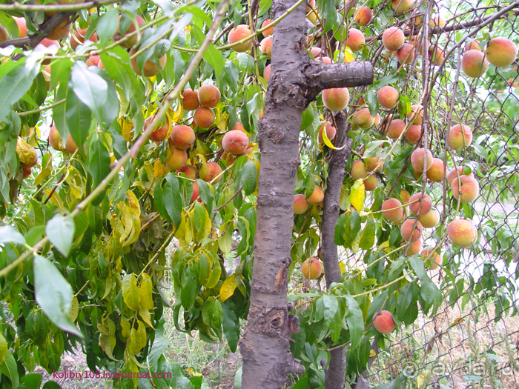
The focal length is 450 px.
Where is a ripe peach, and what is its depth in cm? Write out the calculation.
Position in the image: (501, 52)
Edges: (485, 50), (517, 53)
Span in pixels = sqrt((517 - 485)^2 + (53 - 50)^2) = 32 px
Actual span ≈ 7.8 cm
Depth = focal length * actual span / span in pixels = 450 * 7.8 / 32 = 109.7 cm
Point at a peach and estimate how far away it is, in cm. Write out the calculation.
Position in the image: (462, 232)
Edges: (448, 224), (475, 241)
Span in pixels = sqrt((475 - 448)^2 + (241 - 224)^2) = 32 px
Actual span ≈ 7.5 cm
Depth = focal length * actual span / span in pixels = 450 * 7.5 / 32 = 105.5 cm
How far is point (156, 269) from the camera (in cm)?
111.7
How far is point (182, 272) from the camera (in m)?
0.994
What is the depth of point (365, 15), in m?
1.427
